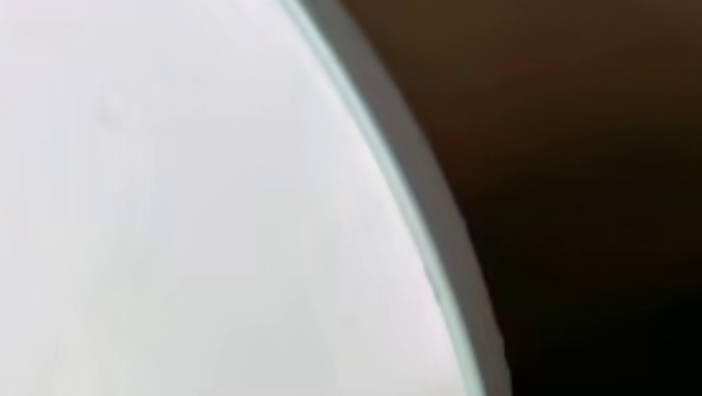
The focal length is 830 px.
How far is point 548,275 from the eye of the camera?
0.321 meters

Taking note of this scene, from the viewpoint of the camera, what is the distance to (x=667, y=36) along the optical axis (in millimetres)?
364

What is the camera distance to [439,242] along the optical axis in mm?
83

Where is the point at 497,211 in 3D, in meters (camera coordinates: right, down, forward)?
(0.063, 0.006, 0.345)

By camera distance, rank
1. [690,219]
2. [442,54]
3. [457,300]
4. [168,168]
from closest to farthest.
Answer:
1. [457,300]
2. [168,168]
3. [690,219]
4. [442,54]

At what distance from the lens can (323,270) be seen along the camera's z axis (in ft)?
0.303

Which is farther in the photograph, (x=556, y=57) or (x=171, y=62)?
(x=556, y=57)

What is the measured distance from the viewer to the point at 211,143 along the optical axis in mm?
97

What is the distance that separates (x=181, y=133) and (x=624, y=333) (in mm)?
239

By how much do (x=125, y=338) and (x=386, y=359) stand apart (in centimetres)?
3.9

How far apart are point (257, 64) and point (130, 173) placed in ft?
0.082

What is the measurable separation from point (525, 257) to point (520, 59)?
0.107 meters

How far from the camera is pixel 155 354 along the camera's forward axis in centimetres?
10.9

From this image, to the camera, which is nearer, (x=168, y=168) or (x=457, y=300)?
(x=457, y=300)

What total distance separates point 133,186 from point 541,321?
23.3 cm

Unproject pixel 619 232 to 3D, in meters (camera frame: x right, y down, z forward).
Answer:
(0.109, 0.014, 0.321)

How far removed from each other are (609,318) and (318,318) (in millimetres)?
235

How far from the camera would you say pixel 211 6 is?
0.305 ft

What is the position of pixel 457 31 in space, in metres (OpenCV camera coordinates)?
(0.054, -0.083, 0.408)

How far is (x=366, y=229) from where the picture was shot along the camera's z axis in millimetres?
88

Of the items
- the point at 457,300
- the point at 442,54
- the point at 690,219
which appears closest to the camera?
the point at 457,300

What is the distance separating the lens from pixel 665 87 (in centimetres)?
35.0

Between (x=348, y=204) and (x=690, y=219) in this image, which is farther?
(x=690, y=219)
